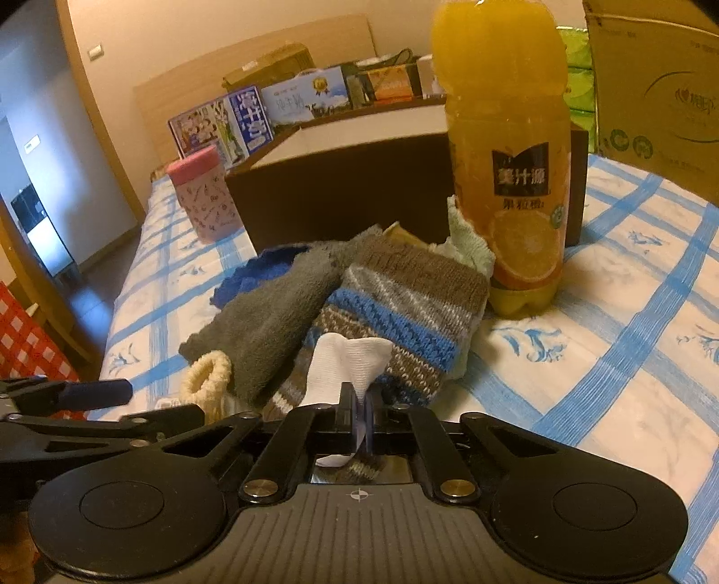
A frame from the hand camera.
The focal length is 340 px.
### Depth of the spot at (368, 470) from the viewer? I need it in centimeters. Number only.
16.2

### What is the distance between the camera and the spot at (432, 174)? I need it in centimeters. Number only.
26.1

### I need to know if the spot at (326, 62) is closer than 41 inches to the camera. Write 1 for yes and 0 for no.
0

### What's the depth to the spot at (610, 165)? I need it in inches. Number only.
15.9

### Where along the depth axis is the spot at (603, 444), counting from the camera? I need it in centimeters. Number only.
14.5

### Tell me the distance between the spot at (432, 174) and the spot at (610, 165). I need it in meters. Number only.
0.406

